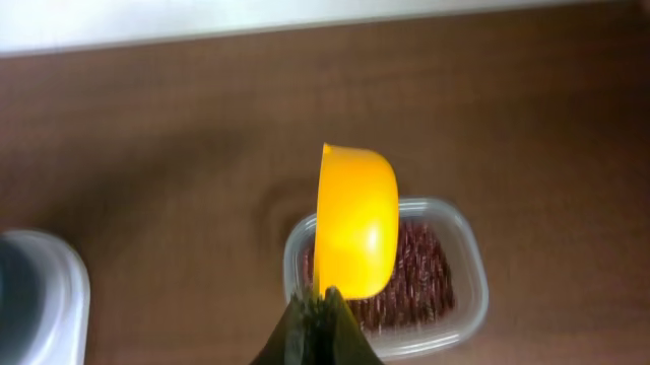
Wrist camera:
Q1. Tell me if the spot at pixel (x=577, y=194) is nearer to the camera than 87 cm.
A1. yes

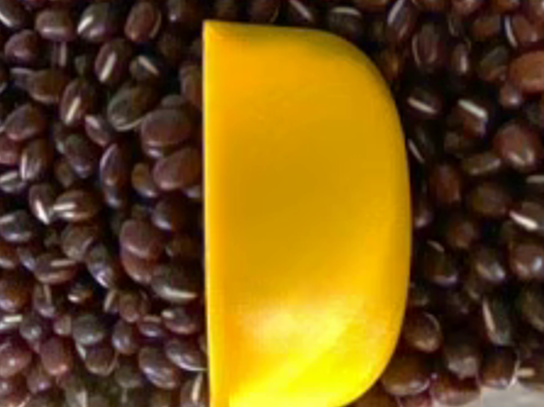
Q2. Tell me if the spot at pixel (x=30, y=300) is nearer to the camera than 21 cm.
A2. yes

